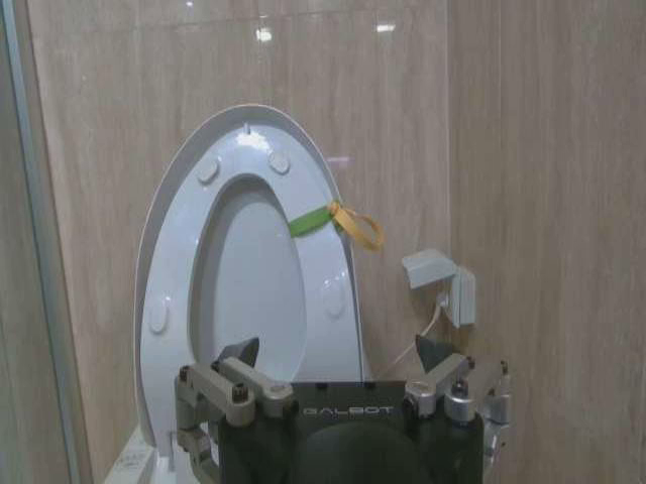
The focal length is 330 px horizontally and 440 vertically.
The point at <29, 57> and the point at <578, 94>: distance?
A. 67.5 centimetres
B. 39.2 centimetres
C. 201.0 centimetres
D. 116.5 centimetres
D

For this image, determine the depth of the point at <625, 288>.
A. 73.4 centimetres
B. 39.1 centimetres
B

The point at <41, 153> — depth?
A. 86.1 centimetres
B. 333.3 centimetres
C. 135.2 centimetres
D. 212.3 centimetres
A

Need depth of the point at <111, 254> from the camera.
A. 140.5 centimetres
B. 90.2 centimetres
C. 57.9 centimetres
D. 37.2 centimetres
B

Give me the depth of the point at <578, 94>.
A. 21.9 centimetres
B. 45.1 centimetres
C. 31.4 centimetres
B

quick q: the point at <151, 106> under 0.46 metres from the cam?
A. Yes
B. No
B

